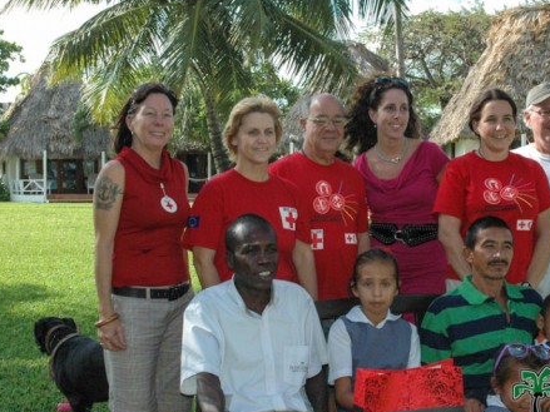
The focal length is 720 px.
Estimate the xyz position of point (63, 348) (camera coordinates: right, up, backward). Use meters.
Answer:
(-1.34, -0.90, -4.62)

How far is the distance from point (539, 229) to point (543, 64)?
64.6 ft

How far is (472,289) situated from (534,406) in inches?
24.9

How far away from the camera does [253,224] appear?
9.53ft

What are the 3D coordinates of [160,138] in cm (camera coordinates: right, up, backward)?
(-52, 31, -333)

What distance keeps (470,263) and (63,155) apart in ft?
111

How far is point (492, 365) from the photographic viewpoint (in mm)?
3034

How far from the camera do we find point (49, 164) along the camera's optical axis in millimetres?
36699

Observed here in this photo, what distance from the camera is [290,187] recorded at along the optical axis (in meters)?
3.42

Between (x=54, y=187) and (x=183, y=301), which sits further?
(x=54, y=187)

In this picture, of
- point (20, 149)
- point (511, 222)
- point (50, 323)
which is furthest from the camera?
point (20, 149)

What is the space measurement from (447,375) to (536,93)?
190 centimetres

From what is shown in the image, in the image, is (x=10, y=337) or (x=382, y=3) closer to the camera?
(x=10, y=337)

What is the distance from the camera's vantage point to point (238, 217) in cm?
307

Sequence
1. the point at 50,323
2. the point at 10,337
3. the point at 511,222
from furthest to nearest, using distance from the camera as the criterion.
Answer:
1. the point at 10,337
2. the point at 50,323
3. the point at 511,222

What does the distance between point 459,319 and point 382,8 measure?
34.2 ft

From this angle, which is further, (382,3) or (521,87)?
(521,87)

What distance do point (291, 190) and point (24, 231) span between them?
15862 mm

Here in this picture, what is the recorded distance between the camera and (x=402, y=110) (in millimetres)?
3847

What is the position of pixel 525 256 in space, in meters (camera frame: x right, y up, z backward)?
(1.24, -0.25, -3.51)

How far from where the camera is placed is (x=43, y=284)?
10.3 m

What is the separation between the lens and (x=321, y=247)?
149 inches

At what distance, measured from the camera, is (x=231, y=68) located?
1251cm
